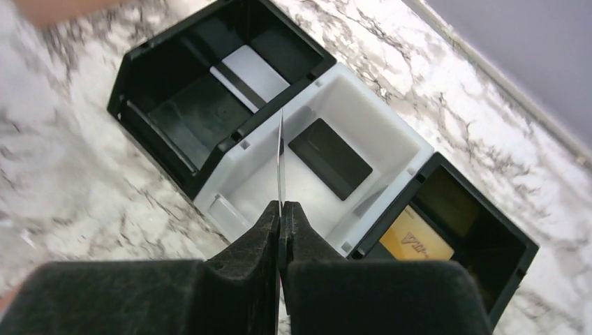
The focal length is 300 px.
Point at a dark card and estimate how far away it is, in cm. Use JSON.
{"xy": [329, 158], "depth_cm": 32.8}
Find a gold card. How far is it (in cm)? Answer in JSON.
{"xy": [415, 241], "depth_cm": 31.7}
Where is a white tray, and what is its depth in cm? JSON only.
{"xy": [391, 125], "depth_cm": 27.7}
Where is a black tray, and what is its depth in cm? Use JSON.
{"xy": [139, 84], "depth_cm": 27.2}
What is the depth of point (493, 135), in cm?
39.0
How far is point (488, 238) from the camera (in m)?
0.281
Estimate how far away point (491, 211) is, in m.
0.261
